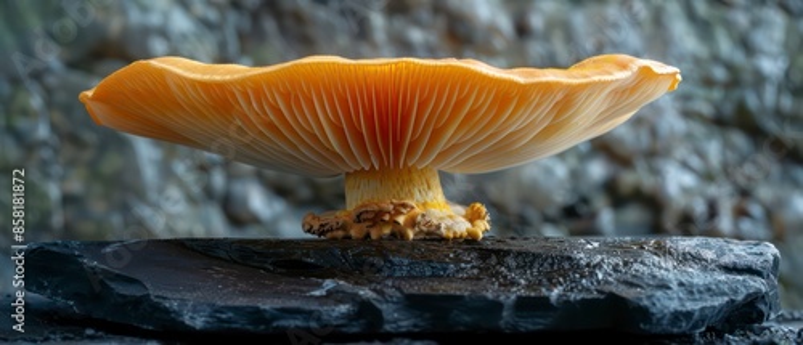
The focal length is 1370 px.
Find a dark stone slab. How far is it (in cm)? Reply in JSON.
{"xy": [411, 283], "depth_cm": 21.6}
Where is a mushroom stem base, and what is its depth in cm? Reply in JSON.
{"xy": [400, 222], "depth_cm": 23.8}
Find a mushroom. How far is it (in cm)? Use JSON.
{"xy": [379, 122], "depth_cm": 23.0}
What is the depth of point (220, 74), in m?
0.211
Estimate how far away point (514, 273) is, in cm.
22.3
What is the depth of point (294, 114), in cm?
22.5
